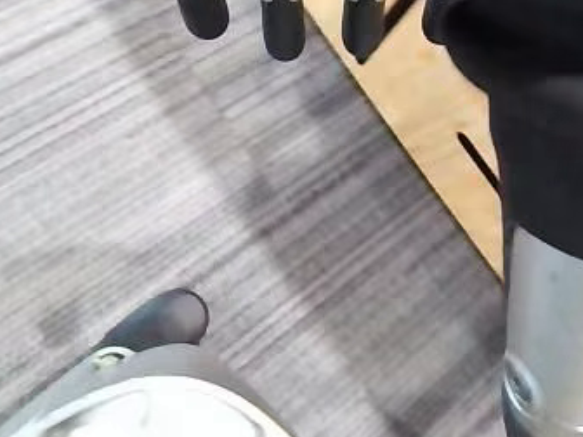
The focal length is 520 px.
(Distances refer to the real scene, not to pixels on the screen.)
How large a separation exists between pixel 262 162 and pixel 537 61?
1.804 ft

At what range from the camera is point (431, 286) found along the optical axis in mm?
607

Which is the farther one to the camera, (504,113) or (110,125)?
(110,125)

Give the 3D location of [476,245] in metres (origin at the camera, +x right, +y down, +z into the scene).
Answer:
(0.216, 0.031, 0.600)

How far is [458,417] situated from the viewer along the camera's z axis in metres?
0.589

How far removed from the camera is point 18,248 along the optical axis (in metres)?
0.551

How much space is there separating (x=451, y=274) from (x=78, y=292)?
1.326 feet

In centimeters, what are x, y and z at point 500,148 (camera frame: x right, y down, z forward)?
(3.2, -1.1, 7.7)

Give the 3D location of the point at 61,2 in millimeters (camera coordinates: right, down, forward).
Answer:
(-257, -244, 600)

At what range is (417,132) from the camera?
1.777 feet

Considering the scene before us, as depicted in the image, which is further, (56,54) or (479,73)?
(56,54)

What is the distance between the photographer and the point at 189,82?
60.7 centimetres

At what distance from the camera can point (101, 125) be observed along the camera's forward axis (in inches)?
22.96

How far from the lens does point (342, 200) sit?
0.610 m

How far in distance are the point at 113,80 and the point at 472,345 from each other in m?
0.506

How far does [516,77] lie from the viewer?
6.2cm

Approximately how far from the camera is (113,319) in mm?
553

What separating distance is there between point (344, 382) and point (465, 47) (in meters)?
0.548

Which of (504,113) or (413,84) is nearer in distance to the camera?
(504,113)

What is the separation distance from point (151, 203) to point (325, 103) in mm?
232

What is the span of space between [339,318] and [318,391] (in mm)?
78
